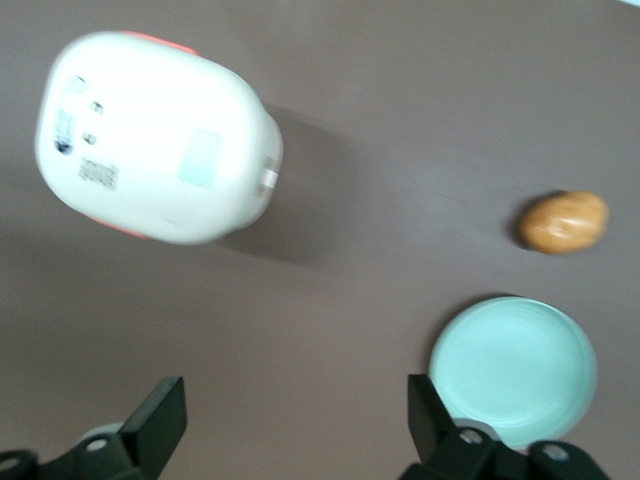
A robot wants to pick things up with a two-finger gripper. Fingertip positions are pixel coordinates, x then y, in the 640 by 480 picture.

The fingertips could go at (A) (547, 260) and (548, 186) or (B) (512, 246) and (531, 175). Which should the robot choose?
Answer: A

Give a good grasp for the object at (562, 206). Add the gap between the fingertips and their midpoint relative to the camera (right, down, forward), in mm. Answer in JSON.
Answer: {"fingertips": [[549, 188], [565, 258]], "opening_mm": 87, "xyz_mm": [280, -20, 460]}

